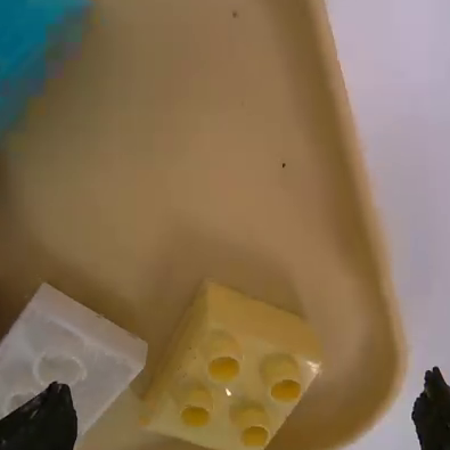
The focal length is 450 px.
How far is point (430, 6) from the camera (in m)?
0.097
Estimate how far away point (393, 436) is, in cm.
15.2
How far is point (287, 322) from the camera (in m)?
0.120
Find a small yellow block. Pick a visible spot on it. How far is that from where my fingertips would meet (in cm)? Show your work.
Where the fingertips would meet: pixel (239, 408), depth ≈ 9.5 cm
Small yellow block: pixel (242, 362), depth ≈ 10.9 cm
Forward = object depth - fingertip depth = 10.9 - 9.5 = 1.4 cm
Right of the fingertips ≈ 0.1 cm
Down from the fingertips ≈ -0.6 cm
Total distance = sqrt(forward^2 + right^2 + down^2) = sqrt(1.4^2 + 0.1^2 + (-0.6)^2) = 1.5 cm
